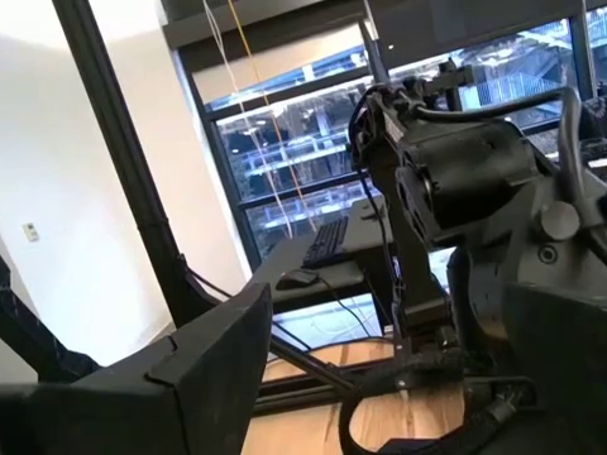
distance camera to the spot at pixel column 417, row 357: 0.63m.
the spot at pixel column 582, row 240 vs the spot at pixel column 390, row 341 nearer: The spot at pixel column 582, row 240.
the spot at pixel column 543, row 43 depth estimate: 3.11m.
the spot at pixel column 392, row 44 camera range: 3.35m.
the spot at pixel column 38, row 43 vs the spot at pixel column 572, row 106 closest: The spot at pixel column 572, row 106.
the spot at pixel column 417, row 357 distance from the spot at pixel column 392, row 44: 3.28m.
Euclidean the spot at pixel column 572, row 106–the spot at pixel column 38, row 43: 3.71m.
